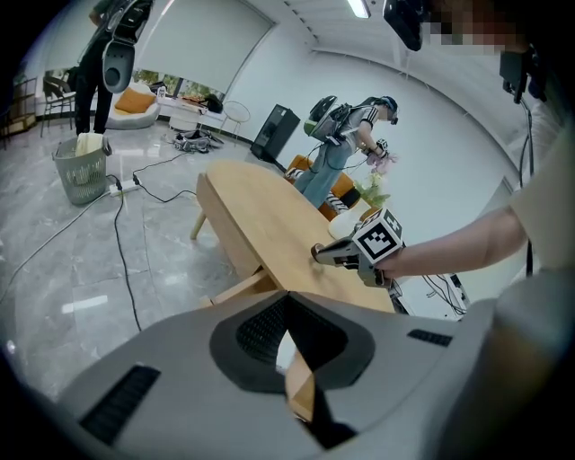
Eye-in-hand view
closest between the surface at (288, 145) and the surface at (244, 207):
The surface at (244, 207).
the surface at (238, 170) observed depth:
20.8in.
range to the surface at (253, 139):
113.2in.
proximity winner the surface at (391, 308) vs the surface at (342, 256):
The surface at (342, 256).
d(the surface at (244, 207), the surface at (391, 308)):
27.4in.
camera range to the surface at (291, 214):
20.3in.
